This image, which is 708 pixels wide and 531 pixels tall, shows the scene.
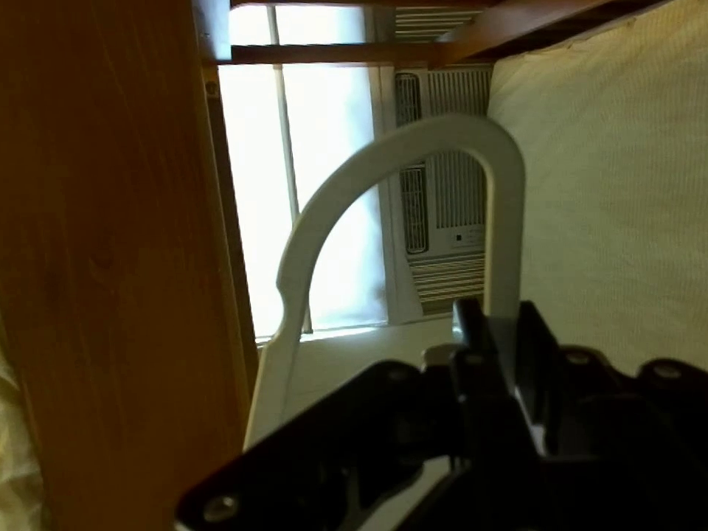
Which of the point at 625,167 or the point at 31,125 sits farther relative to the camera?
the point at 625,167

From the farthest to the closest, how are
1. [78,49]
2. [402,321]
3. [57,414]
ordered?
[402,321], [57,414], [78,49]

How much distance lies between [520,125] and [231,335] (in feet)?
3.34

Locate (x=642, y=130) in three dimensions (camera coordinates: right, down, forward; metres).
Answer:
(0.431, -0.202, 0.776)

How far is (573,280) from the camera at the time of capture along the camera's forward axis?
101.0 centimetres

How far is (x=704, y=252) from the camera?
69.4 cm

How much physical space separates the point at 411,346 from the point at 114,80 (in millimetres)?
1255

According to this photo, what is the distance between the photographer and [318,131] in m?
1.30

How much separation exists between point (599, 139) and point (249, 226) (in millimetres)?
800

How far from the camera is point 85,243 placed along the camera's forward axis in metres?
0.25

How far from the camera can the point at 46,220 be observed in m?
0.24

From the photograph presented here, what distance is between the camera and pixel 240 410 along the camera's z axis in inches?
10.85

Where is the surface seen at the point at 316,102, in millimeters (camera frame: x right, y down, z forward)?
(-86, -385, 1291)

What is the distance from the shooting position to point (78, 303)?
0.25 metres

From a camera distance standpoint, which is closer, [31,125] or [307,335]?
[31,125]

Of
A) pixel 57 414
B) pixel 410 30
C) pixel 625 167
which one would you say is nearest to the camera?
pixel 57 414

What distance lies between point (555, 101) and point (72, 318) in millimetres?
958

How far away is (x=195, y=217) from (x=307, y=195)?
107.9 cm

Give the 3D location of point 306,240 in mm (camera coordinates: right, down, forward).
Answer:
(-13, -7, 158)

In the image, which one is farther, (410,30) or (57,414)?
(410,30)

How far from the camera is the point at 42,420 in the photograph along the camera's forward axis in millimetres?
256

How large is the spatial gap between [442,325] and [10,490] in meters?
1.25

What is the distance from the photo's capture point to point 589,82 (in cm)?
88.6
